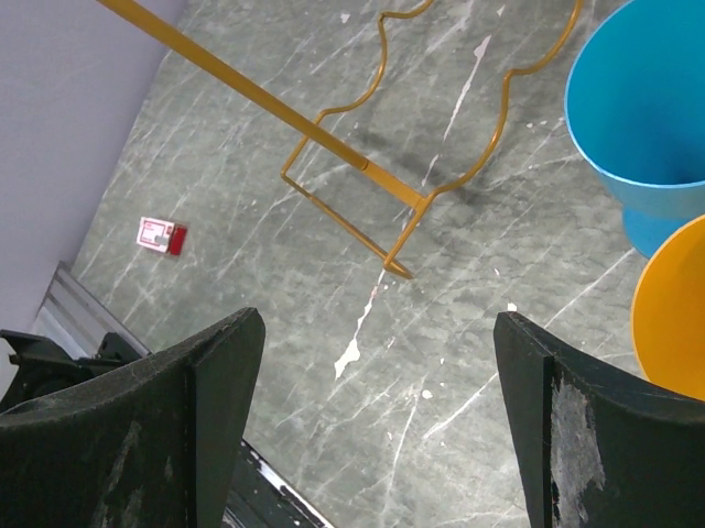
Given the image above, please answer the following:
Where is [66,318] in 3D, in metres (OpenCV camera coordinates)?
(-0.396, 0.076, 0.700)

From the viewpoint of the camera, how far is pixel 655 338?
0.552 ft

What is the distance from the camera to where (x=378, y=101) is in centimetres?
45.7

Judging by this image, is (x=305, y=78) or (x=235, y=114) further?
(x=235, y=114)

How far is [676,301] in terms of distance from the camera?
17.7 cm

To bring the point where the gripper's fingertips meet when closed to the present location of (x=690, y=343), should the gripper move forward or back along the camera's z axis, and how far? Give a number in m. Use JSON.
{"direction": "forward", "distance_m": 0.047}

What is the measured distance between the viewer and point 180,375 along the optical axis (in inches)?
3.86

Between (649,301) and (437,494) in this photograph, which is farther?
(437,494)

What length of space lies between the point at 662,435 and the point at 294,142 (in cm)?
49.2

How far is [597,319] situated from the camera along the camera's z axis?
307mm

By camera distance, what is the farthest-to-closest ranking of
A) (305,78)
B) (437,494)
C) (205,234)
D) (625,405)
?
(205,234), (305,78), (437,494), (625,405)

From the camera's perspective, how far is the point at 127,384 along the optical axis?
9.0cm

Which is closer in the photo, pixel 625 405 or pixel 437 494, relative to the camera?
pixel 625 405

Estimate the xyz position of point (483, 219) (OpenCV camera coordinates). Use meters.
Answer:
(0.103, -0.035, 0.369)

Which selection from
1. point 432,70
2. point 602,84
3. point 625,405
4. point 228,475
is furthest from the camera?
point 432,70

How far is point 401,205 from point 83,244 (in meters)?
0.531

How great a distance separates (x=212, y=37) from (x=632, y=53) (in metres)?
0.584

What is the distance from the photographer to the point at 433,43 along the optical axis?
0.434 metres

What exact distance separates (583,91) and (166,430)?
0.631 feet

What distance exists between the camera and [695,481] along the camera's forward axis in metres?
0.049

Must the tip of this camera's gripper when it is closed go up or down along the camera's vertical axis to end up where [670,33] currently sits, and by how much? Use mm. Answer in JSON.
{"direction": "up", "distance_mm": 116}

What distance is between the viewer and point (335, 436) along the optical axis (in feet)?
1.338

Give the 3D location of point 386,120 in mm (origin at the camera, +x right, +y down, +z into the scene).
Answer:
(32, -135, 446)

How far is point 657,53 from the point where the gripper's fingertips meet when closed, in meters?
0.174

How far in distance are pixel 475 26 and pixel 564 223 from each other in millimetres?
202

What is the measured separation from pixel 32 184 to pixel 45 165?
3.0 cm

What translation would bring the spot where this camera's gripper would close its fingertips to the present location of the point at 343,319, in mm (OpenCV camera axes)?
(-16, 31, 279)
